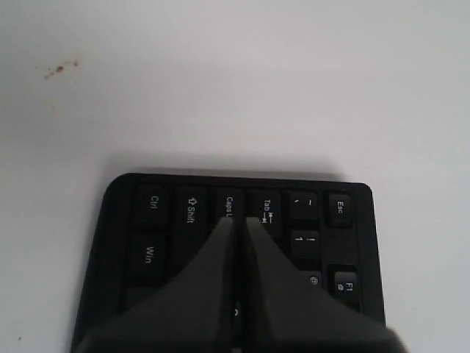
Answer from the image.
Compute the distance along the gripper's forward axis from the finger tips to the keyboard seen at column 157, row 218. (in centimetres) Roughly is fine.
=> 6
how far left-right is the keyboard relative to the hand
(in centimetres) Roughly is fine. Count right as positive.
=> -4
